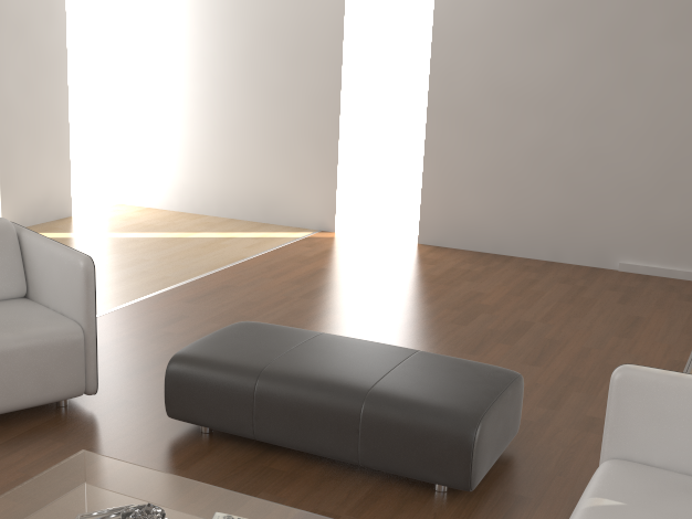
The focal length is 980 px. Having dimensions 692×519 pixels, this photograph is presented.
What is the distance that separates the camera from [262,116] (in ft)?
26.2

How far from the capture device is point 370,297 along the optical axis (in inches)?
238

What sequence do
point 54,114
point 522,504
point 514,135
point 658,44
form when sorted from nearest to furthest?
point 522,504, point 658,44, point 514,135, point 54,114

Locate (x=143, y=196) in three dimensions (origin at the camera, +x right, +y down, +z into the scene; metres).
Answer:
(-1.80, -0.56, 8.62)

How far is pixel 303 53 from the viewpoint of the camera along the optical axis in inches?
304

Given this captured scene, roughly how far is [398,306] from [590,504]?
10.7ft

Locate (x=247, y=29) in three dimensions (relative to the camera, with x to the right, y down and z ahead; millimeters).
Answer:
(-794, -1840, 7882)

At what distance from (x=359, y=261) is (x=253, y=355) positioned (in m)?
3.19

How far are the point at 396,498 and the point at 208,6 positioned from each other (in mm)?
5538

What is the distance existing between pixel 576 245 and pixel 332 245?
5.81 ft

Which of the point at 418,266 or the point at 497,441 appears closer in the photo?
the point at 497,441

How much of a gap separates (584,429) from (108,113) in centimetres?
576

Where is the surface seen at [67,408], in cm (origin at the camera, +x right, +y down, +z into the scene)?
(-118, 63, 409)

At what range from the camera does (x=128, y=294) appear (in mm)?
5851

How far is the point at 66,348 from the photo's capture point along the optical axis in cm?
394

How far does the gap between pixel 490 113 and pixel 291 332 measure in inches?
142

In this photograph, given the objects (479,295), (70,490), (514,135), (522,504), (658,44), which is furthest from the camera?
(514,135)

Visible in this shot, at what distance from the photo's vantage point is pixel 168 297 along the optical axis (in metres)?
5.82

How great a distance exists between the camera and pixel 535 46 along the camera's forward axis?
6984mm

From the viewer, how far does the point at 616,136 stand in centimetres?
688

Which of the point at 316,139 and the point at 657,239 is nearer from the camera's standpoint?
the point at 657,239

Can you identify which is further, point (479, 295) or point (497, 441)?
point (479, 295)

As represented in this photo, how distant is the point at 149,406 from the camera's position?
415 cm
